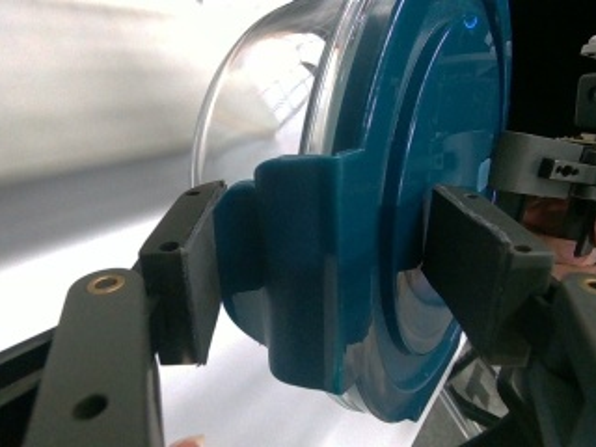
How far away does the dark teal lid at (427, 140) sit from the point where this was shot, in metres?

The camera sees the dark teal lid at (427, 140) at a depth of 0.110 metres.

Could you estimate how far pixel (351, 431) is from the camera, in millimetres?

The camera sees pixel (351, 431) at a depth of 299 millimetres.

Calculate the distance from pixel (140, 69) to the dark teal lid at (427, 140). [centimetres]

Taking depth into account, pixel (140, 69) and the dark teal lid at (427, 140) are 27.3 centimetres apart.

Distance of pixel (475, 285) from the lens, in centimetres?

The estimated depth of pixel (475, 285) from the camera is 8.7 centimetres.

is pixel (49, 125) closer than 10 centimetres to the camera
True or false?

False

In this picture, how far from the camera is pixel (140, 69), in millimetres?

From where the picture was taken, pixel (140, 69) is about 312 millimetres away.

